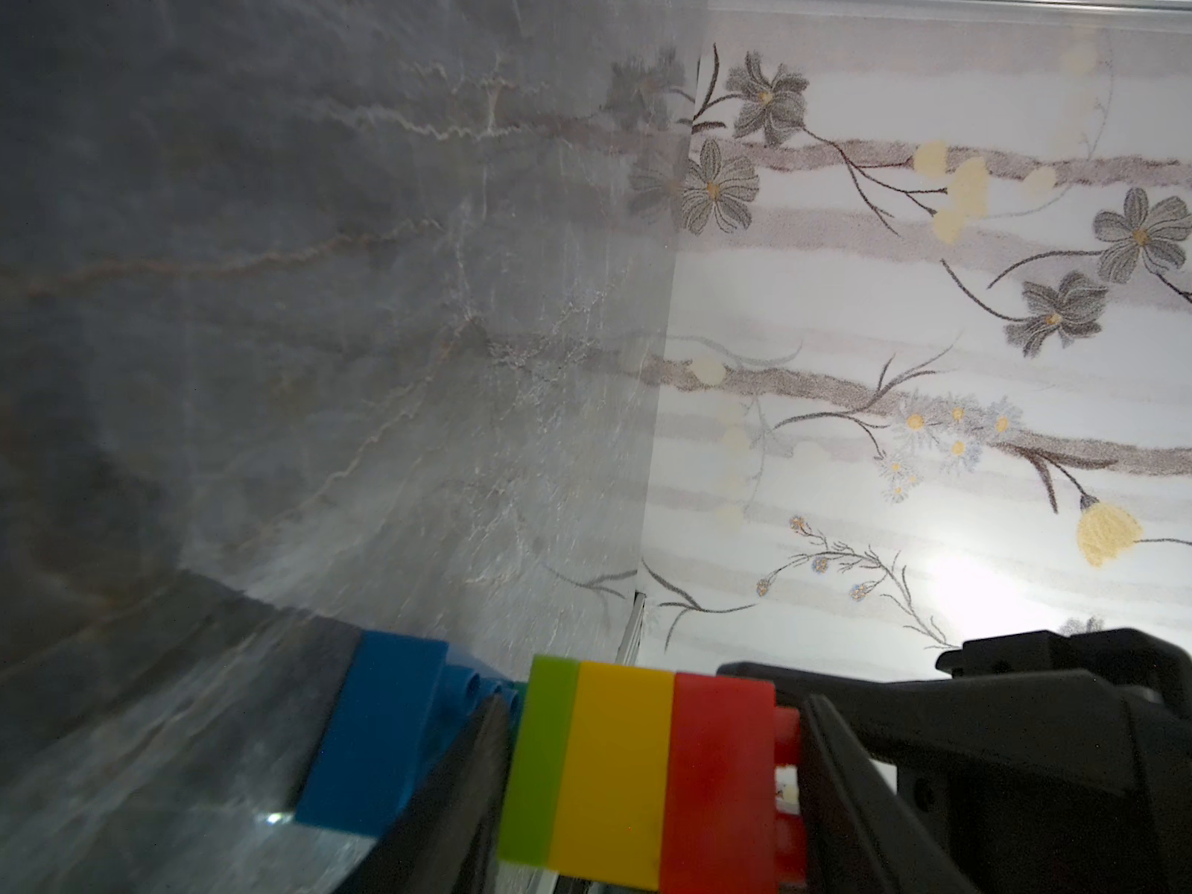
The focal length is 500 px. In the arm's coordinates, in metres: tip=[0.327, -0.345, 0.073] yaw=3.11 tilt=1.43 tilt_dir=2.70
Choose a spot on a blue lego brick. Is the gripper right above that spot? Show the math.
Blue lego brick: at (414, 687)
Going straight down, the gripper lands at: (433, 687)
Offset right in the image ≈ -0.001 m
Offset up in the image ≈ -0.001 m
Image right, in the arm's axes = (cos(yaw), sin(yaw)) = (cos(3.11), sin(3.11)) = (-1.000, 0.032)
Image up, in the arm's axes = (-sin(yaw), cos(yaw)) = (-0.032, -1.000)
Move = offset right · image right + offset up · image up = -0.001 · (-1.000, 0.032) + (-0.001) · (-0.032, -1.000) = (0.001, 0.001) m
New position = tip + move = (0.327, -0.345) + (0.001, 0.001) = (0.328, -0.344) m
Distance to move = √(0.001² + 0.001²) = 0.001 m
Lined up (within 0.02 m)? 0.001 < 0.02, so yes
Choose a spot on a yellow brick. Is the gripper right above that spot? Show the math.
Yellow brick: at (617, 749)
Going straight down, the gripper lands at: (433, 687)
Offset right in the image ≈ -0.005 m (measured parallel to the ground, though from here the point appears right of the landing spot)
Offset up in the image ≈ 0.004 m
Image right, in the arm's axes = (cos(yaw), sin(yaw)) = (cos(3.11), sin(3.11)) = (-1.000, 0.032)
Image up, in the arm's axes = (-sin(yaw), cos(yaw)) = (-0.032, -1.000)
Move = offset right · image right + offset up · image up = -0.005 · (-1.000, 0.032) + 0.004 · (-0.032, -1.000) = (0.005, -0.004) m
New position = tip + move = (0.327, -0.345) + (0.005, -0.004) = (0.332, -0.349) m
Distance to move = √(0.005² + (-0.004)²) = 0.006 m
Lined up (within 0.02 m)? 0.006 < 0.02, so yes
